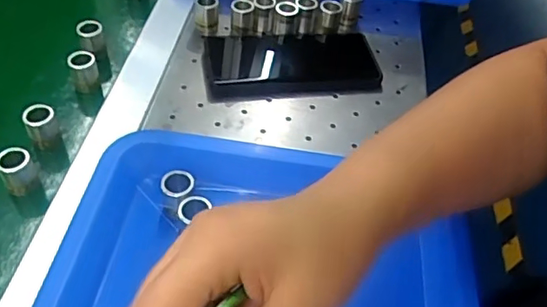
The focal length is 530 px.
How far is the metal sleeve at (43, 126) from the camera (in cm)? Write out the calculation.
Opposite edges: (33, 104), (50, 147)
True size across the line of sight ≈ 3.7 cm
Size in pixels = √((50 - 33)² + (147 - 104)²) = 46 px
Distance = focal length × true size / size in pixels = 530 × 3.7 / 46 = 42.6 cm
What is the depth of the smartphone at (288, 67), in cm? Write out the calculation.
Opposite edges: (202, 69), (378, 65)
True size across the line of sight ≈ 17.0 cm
Size in pixels = √((378 - 202)² + (69 - 65)²) = 176 px
Distance = focal length × true size / size in pixels = 530 × 17.0 / 176 = 51.2 cm
